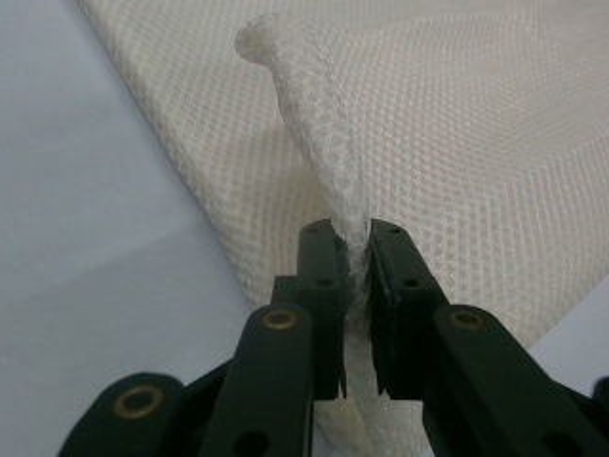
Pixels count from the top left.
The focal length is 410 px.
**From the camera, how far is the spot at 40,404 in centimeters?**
That's 10.8 centimetres.

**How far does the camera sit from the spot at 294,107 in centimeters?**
10.6 centimetres from the camera.

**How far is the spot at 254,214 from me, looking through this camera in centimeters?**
The spot at 254,214 sits about 13.6 centimetres away.

